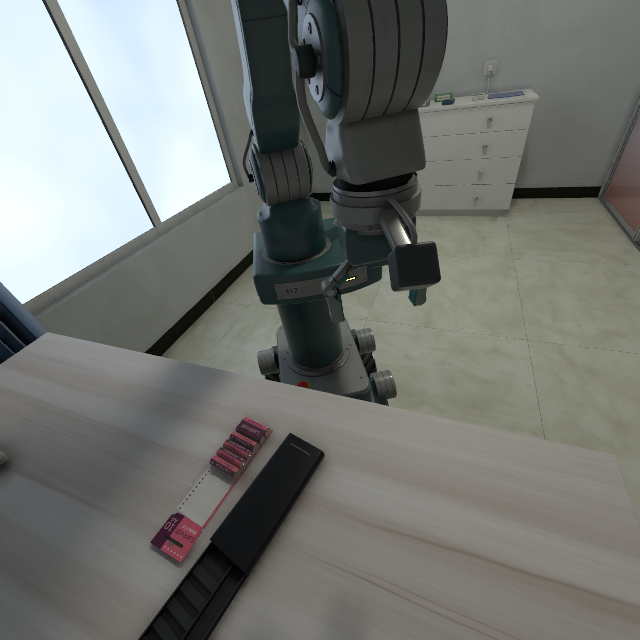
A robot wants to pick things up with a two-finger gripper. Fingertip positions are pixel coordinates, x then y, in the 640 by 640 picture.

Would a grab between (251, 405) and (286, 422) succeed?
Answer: No

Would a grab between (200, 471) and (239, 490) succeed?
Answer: No

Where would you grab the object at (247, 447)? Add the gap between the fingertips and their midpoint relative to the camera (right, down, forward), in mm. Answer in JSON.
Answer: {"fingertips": [[226, 437], [262, 454]], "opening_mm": 74, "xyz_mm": [-120, 197, 489]}

